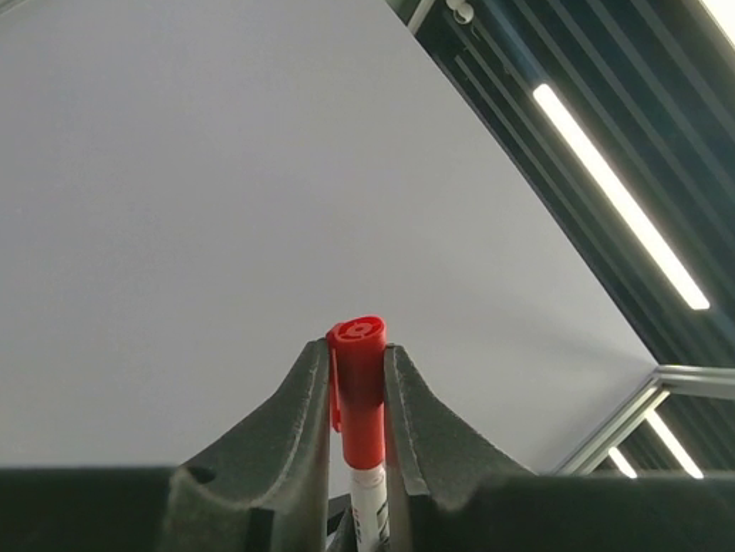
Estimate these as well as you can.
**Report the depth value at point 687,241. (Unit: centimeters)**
243.9

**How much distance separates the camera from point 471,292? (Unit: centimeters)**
90.8

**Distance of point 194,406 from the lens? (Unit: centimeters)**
82.6

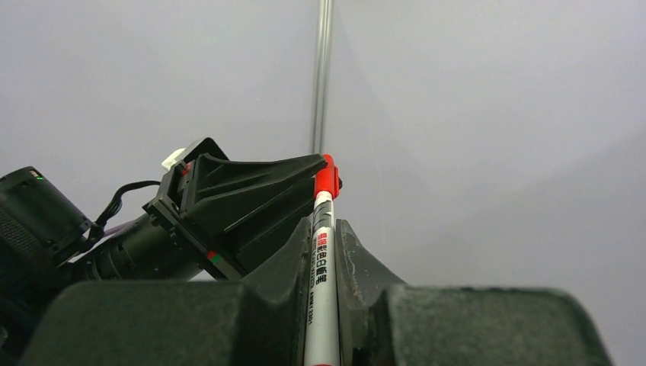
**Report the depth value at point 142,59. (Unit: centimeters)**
56.6

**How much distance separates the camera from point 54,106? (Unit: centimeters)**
47.7

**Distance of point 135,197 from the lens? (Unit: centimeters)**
58.0

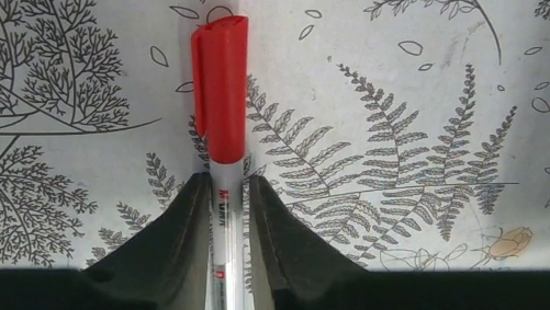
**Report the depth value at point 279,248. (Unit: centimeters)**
8.9

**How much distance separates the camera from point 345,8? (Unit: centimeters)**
13.0

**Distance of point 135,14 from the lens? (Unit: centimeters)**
11.6

